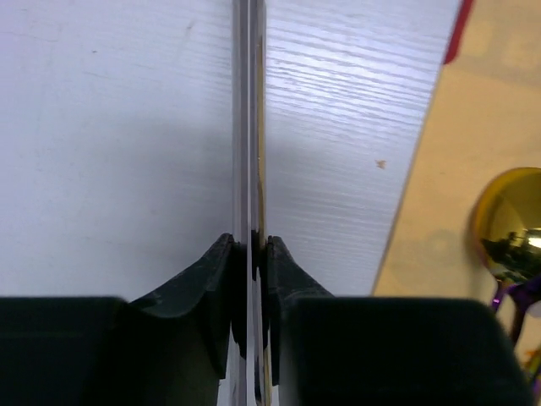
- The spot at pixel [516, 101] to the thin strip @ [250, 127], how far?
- About 0.126 m
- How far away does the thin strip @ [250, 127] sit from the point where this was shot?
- About 0.159 m
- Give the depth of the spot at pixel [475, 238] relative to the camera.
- About 0.168 m
